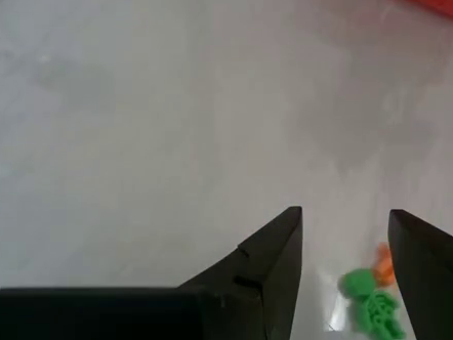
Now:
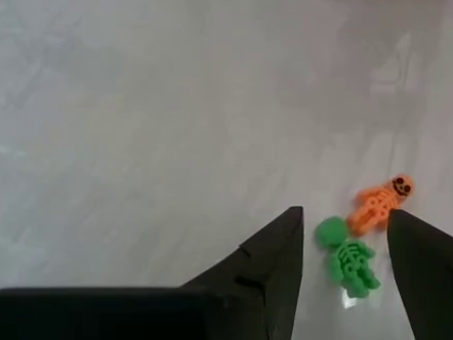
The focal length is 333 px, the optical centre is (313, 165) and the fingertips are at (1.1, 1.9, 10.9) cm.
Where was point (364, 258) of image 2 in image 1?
[390, 309]
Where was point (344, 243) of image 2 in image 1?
[372, 294]
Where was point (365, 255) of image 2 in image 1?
[391, 306]
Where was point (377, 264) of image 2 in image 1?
[402, 314]
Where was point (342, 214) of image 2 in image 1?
[367, 263]
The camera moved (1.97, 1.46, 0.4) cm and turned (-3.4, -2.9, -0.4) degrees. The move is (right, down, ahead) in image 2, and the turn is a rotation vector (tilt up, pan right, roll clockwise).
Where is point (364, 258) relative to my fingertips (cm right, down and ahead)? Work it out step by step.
Match in image 1: (390, 309)
Lens distortion: small
With the camera's turn undone = (390, 309) rotated by (3.4, 2.9, 0.4) degrees = (405, 288)
Disparity in x = 405 - 364 = 41 px
Pixels from centre = 405 - 313 = 92 px
Depth = (focal length * move right - pixels from centre * move ahead) / disparity = (333 * 1.97 - 92 * 0.4) / 41 = (656.01 - 36.8) / 41 = 619.21 / 41 = 15.1 cm
Right of the camera = (x - centre x) * depth / focal length = (364 - 313) * 15.1 / 333 = 2.3 cm
Down from the camera = (y - centre y) * depth / focal length = (258 - 165) * 15.1 / 333 = 4.2 cm
Offset = (right, down, depth) - fingertips = (2.3, 4.2, 15.1) - (1.1, 1.9, 10.9) = (1.2, 2.3, 4.2) cm
Between the fingers? no
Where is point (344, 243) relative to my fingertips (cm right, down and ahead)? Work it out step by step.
Match in image 1: (372, 294)
Lens distortion: small
With the camera's turn undone = (372, 294) rotated by (3.4, 2.9, 0.4) degrees = (387, 273)
Disparity in x = 387 - 344 = 43 px
Pixels from centre = 387 - 313 = 74 px
Depth = (focal length * move right - pixels from centre * move ahead) / disparity = (333 * 1.97 - 74 * 0.4) / 43 = (656.01 - 29.6) / 43 = 626.41 / 43 = 14.6 cm
Right of the camera = (x - centre x) * depth / focal length = (344 - 313) * 14.6 / 333 = 1.4 cm
Down from the camera = (y - centre y) * depth / focal length = (243 - 165) * 14.6 / 333 = 3.4 cm
Offset = (right, down, depth) - fingertips = (1.4, 3.4, 14.6) - (1.1, 1.9, 10.9) = (0.3, 1.5, 3.7) cm
Between the fingers? no
